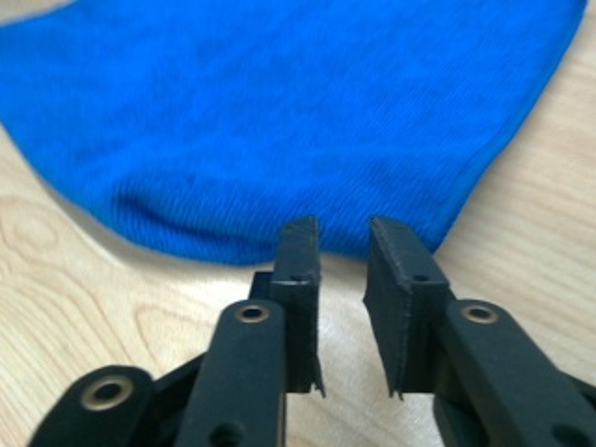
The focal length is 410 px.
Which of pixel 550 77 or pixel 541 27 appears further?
pixel 541 27

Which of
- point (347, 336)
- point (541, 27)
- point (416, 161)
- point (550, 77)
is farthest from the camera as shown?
point (541, 27)

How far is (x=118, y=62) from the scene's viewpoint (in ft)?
0.79

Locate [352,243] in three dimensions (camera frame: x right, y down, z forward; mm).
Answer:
(18, 6, 134)

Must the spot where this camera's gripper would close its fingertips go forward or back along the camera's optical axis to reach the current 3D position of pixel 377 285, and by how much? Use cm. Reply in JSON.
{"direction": "back", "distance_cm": 2.0}

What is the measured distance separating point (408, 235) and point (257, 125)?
0.12m

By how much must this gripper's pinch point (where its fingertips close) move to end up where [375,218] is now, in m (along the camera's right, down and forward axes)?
(0.008, -0.008, -0.009)

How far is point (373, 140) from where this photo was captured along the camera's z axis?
17.8 centimetres

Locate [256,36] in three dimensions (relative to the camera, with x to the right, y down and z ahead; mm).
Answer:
(-25, -112, 241)

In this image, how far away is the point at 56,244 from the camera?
168 mm

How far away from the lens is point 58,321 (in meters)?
0.15

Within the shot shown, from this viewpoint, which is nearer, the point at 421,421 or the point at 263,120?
the point at 421,421

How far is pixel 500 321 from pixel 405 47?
18.9 cm

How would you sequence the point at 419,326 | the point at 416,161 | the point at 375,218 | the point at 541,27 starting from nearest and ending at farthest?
the point at 419,326 < the point at 375,218 < the point at 416,161 < the point at 541,27

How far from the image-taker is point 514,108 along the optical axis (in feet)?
0.59

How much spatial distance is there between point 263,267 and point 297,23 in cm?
17.0

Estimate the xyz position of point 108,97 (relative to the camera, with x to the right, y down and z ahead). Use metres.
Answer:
(-0.102, -0.068, 0.220)

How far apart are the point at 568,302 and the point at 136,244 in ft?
0.51

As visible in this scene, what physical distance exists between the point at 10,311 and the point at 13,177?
0.248 feet

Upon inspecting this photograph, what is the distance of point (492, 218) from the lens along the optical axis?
15.0 centimetres

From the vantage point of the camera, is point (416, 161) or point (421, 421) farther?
point (416, 161)

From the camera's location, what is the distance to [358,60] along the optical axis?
21.5 centimetres

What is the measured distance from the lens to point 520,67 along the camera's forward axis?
0.20 meters

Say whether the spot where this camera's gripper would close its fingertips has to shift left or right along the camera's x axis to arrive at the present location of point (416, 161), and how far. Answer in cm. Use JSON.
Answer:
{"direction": "right", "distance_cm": 3.5}

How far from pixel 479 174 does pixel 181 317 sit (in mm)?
123

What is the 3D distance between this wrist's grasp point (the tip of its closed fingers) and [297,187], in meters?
0.05

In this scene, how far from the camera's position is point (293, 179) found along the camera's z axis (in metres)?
0.16
